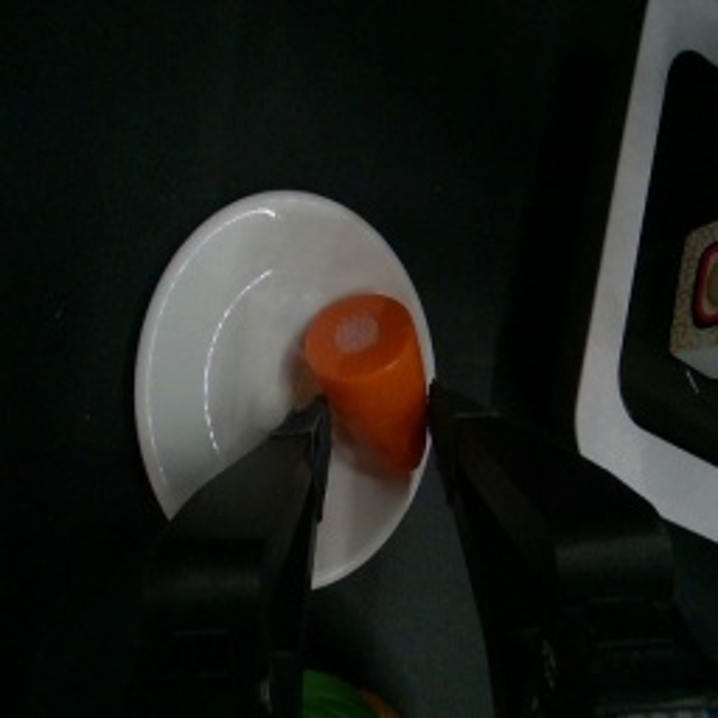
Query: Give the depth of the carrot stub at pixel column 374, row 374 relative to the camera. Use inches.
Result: 5
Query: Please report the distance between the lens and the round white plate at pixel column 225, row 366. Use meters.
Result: 0.14
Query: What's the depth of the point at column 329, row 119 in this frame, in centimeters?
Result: 16
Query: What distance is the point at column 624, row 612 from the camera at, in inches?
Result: 3
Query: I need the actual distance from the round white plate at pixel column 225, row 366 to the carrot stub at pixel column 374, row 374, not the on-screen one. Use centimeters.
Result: 5
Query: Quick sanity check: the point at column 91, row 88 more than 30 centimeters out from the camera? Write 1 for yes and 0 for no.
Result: 0
